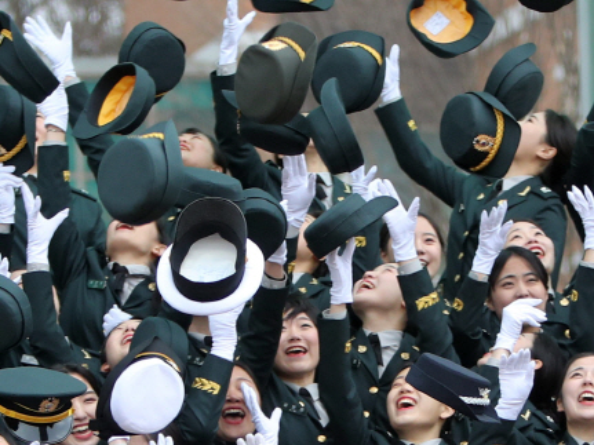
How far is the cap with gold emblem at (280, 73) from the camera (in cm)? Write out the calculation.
Opposite edges: (281, 23), (280, 124)
Actual size ≈ 33.8 cm
Apparent size = √((281 - 280)² + (124 - 23)²) = 101 px
Focal length ≈ 3910 px
Depth = focal length × actual size / apparent size = 3910 × 33.8 / 101 = 1308.5 cm
